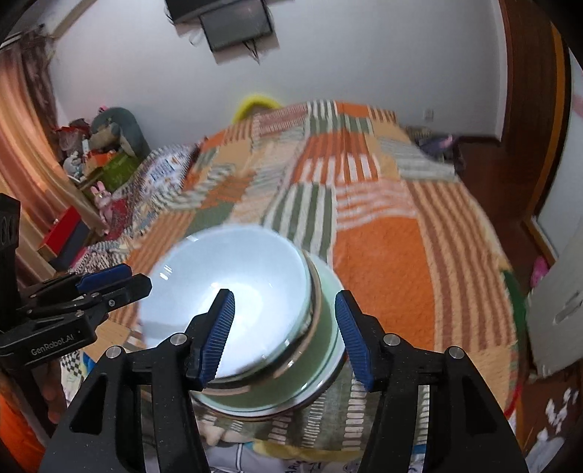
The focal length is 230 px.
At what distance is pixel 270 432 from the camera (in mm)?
144

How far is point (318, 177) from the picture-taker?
38.9 cm

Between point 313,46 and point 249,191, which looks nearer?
point 249,191

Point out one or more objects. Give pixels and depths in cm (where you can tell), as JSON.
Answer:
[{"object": "green plate", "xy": [319, 380], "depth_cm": 15.6}, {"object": "screen", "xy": [234, 20]}]

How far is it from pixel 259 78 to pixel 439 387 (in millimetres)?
1598

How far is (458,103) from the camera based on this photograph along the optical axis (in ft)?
4.068

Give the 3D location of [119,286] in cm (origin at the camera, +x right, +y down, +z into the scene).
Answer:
(-12.1, 3.5, 12.6)

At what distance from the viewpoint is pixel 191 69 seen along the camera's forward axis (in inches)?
43.71

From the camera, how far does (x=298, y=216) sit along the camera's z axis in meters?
0.338

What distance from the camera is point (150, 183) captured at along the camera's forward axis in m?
0.721

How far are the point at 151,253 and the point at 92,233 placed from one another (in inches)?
33.52

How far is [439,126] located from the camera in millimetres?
1419

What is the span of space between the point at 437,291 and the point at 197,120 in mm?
1688

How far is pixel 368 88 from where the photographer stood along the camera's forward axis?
126.1 centimetres

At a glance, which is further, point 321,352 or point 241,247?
point 241,247

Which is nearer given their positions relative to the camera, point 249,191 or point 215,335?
point 215,335

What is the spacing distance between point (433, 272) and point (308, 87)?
1.463m

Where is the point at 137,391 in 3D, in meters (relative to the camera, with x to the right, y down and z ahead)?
(-0.055, 0.056, 0.055)
